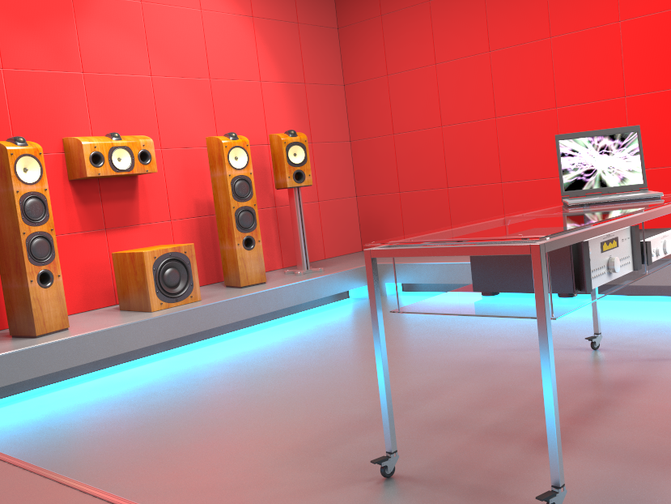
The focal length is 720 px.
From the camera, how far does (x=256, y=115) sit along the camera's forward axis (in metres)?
5.68

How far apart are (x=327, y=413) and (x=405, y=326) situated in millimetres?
1523

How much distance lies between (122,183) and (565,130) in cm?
311

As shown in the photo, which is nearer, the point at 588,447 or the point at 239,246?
the point at 588,447

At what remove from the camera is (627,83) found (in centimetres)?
477

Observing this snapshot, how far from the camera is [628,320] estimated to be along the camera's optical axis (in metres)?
3.70

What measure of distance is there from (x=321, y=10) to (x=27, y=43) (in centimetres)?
268

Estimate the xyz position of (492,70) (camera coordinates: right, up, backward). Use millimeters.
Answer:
(1198, 1380, -5435)

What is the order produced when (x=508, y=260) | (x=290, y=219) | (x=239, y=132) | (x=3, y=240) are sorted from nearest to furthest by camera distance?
(x=508, y=260), (x=3, y=240), (x=239, y=132), (x=290, y=219)

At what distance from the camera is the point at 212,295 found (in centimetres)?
471

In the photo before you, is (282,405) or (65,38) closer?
(282,405)

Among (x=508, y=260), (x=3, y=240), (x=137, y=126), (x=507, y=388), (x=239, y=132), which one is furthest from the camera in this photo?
(x=239, y=132)

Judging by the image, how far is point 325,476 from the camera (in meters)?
2.17

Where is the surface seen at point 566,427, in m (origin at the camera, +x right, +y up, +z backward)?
(0.76, -0.57, -2.32)

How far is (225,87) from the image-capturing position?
215 inches

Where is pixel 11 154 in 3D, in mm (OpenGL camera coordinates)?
(-1645, 496, -3728)

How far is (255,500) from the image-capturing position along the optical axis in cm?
206

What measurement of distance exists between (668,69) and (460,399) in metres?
3.04

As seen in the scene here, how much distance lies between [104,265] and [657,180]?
12.1ft

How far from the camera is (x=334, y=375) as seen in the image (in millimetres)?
3314

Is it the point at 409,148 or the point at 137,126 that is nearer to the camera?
the point at 137,126

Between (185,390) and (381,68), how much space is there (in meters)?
3.70

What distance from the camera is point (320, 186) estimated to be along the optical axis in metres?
6.19
